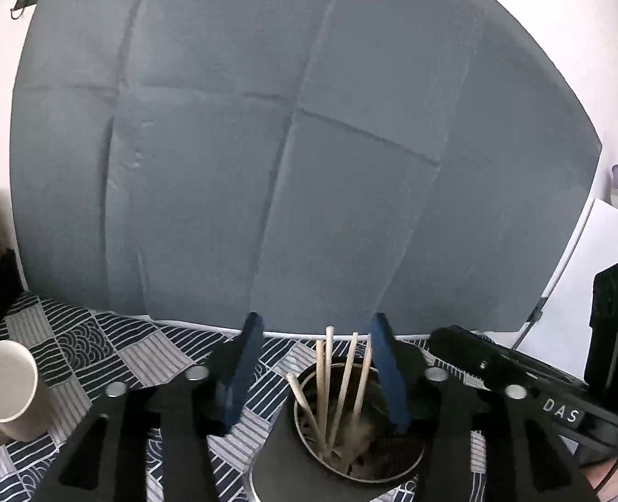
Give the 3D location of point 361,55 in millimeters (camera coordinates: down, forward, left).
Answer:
(-214, 250, -57)

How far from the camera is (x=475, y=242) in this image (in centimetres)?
42.2

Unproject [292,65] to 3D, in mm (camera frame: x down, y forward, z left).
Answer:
(-189, 243, 18)

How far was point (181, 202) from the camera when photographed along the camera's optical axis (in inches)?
11.41

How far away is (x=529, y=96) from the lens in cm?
30.9

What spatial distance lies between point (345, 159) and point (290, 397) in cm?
25.0

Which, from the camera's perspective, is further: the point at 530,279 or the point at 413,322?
the point at 530,279

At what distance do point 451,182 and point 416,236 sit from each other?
9.3cm

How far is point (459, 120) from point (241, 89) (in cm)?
27.7

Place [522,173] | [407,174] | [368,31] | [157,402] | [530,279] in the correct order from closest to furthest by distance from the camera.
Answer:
[157,402] < [368,31] < [407,174] < [522,173] < [530,279]

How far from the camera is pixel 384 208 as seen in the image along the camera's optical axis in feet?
1.14

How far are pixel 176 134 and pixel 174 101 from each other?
3.6 centimetres

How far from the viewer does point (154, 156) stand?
0.26 meters

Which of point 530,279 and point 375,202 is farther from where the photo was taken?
point 530,279

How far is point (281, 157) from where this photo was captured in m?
0.29

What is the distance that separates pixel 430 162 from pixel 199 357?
39.8cm

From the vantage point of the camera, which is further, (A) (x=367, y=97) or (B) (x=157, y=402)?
(A) (x=367, y=97)

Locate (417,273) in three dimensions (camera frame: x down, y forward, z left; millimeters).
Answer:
(35, 420, -170)

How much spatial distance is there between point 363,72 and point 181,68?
0.634 feet

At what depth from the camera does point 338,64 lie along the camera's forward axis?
25.2cm

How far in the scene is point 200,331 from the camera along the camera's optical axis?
378 mm

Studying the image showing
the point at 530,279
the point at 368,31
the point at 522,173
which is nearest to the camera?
the point at 368,31

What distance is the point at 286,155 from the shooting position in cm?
29.0
